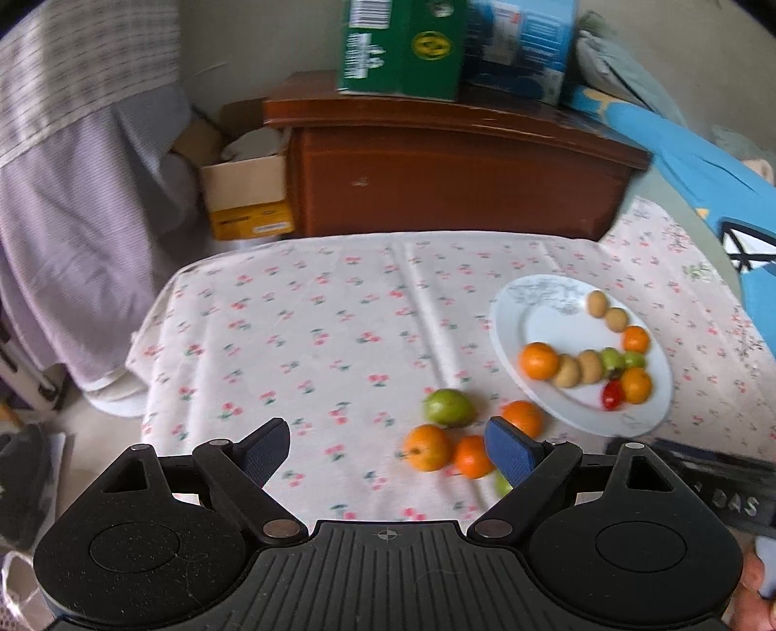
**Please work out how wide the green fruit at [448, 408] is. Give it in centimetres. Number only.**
3.6

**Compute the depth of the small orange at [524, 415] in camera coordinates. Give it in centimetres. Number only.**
23.9

